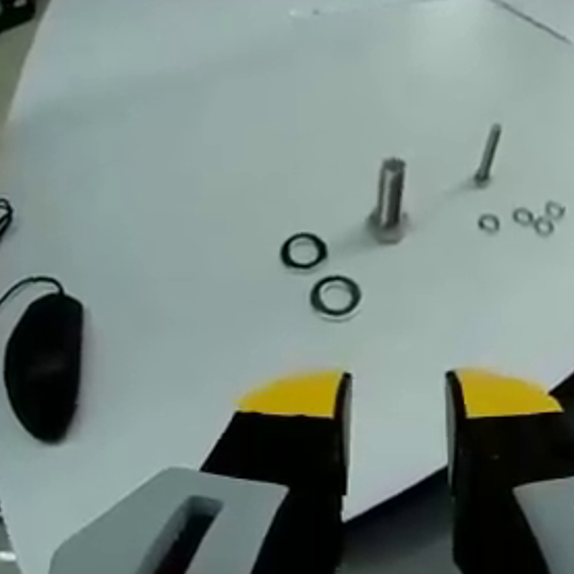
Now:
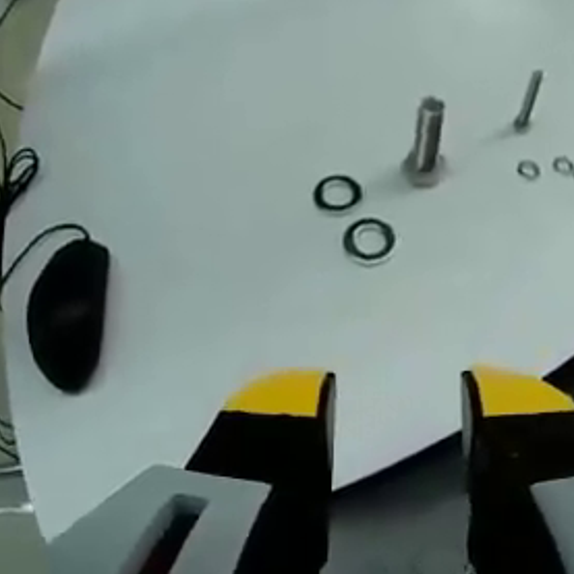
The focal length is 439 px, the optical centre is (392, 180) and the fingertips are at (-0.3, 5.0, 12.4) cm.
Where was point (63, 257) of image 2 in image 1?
[38, 310]
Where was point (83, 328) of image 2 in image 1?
[60, 380]
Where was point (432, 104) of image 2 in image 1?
[393, 164]
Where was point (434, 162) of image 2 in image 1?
[397, 219]
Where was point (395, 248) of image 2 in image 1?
[361, 303]
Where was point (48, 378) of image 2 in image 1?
[26, 427]
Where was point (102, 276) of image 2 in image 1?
[77, 329]
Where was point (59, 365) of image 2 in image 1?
[36, 415]
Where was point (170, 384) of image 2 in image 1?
[148, 435]
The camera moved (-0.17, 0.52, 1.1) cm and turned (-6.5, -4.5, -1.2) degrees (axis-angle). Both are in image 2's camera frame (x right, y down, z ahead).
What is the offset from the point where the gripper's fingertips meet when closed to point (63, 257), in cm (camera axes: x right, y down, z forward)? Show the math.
Same point in image 1: (38, 310)
Lens distortion: too large to triangulate
Depth by eye ≈ 24.7 cm
Right of the camera ≈ -23.7 cm
Down from the camera ≈ 5.6 cm
Offset = (right, down, depth) − fingertips = (-23.7, 5.6, 24.7) − (-0.3, 5.0, 12.4) = (-23.4, 0.6, 12.3) cm
Between the fingers? no
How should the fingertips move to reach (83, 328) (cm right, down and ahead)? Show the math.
Same point in image 1: (60, 380)
Lens distortion: too large to triangulate
Depth by eye ≈ 22.2 cm
Right of the camera ≈ -20.1 cm
Down from the camera ≈ 9.6 cm
Offset = (right, down, depth) − fingertips = (-20.1, 9.6, 22.2) − (-0.3, 5.0, 12.4) = (-19.8, 4.6, 9.8) cm
Between the fingers? no
